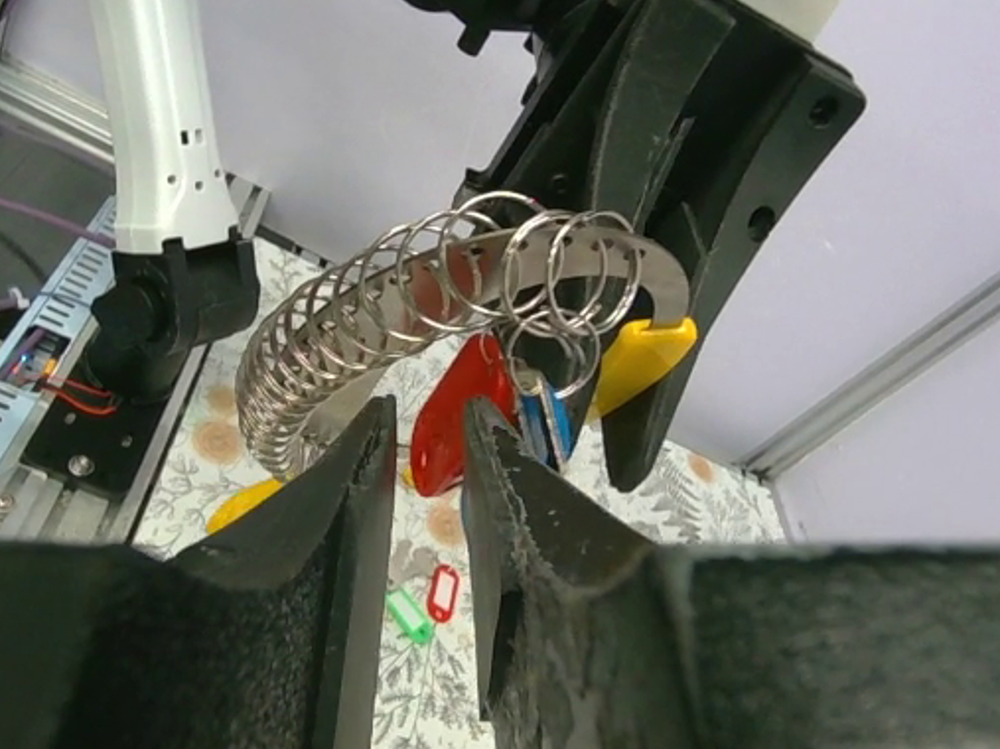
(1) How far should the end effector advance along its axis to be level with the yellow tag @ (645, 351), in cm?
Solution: 2.7
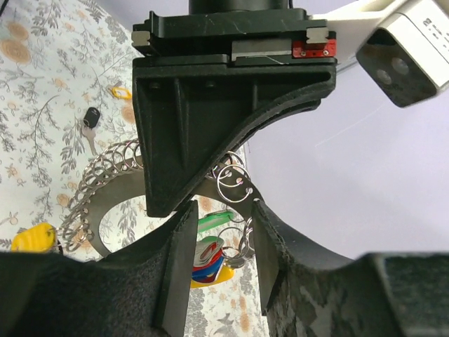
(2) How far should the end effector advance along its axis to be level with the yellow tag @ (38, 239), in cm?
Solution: 0.9
